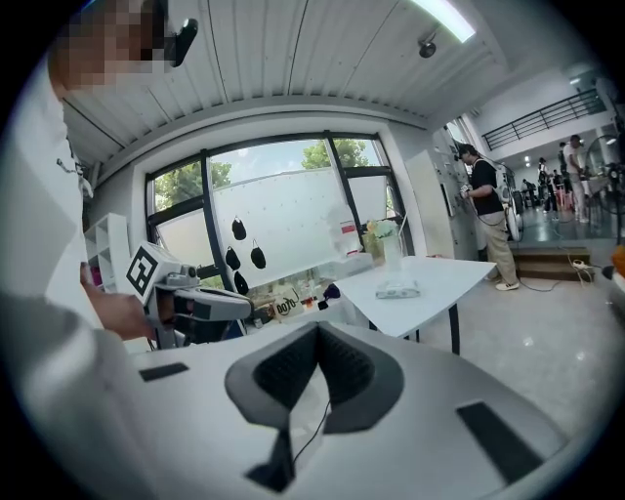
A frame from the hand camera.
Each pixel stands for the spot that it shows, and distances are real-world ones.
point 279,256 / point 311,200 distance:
2.7 ft
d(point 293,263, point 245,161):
4.9 ft
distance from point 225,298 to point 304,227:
5.5 ft
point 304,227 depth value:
6.0 ft
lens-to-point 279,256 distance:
5.7 ft
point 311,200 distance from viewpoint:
6.1 ft
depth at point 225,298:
0.6 ft
